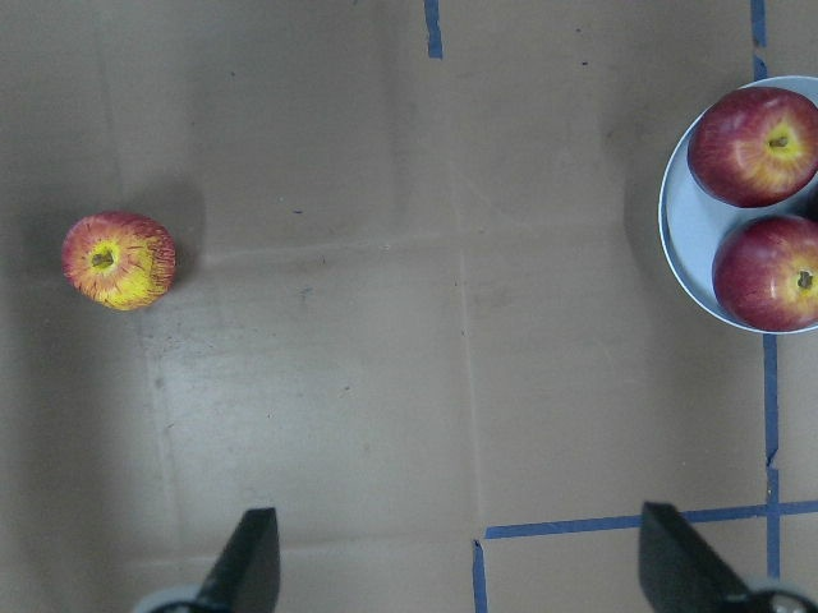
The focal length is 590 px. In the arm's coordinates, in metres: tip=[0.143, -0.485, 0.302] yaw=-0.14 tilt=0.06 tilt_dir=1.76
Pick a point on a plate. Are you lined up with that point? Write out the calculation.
Plate: at (694, 220)
Spot straight below the gripper: (438, 364)
Error right in the image ≈ 0.191 m
Error up in the image ≈ 0.105 m
Image right, in the arm's axes = (cos(yaw), sin(yaw)) = (cos(-0.14), sin(-0.14)) = (0.990, -0.140)
Image up, in the arm's axes = (-sin(yaw), cos(yaw)) = (0.140, 0.990)
Move = error right × image right + error up × image up = 0.191 × (0.990, -0.140) + 0.105 × (0.140, 0.990) = (0.204, 0.077) m
Goal = tip + move = (0.143, -0.485) + (0.204, 0.077) = (0.347, -0.408) m
Length of the move = √(0.204² + 0.077²) = 0.218 m
Lined up (within 0.02 m)? 0.218 ≥ 0.02, so no
